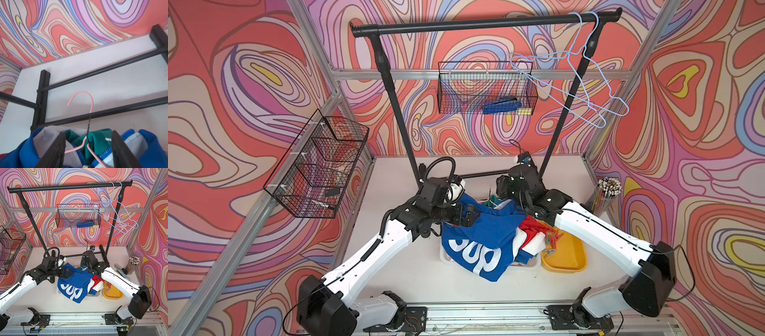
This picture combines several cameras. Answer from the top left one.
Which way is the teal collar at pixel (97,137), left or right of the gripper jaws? right
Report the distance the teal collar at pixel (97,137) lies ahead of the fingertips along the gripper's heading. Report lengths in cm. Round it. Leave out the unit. 6
